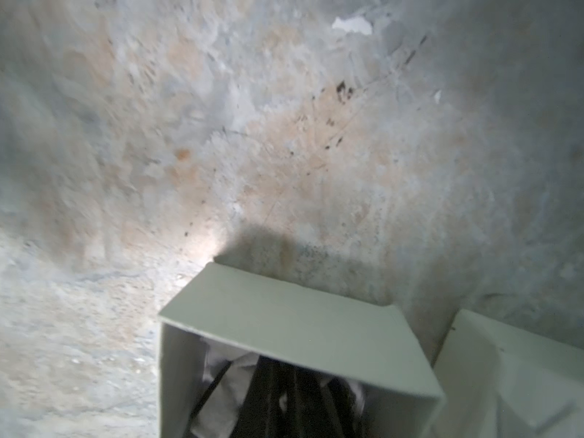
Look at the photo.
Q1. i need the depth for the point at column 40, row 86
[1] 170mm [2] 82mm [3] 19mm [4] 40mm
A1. [2]

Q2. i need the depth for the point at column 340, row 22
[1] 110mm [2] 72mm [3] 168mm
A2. [2]

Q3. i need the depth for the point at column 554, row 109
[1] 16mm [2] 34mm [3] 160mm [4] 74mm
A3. [4]

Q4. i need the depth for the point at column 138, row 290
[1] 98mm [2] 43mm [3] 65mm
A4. [1]

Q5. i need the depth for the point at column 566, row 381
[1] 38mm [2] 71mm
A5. [2]

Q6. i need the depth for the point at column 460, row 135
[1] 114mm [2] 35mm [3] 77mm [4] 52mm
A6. [3]

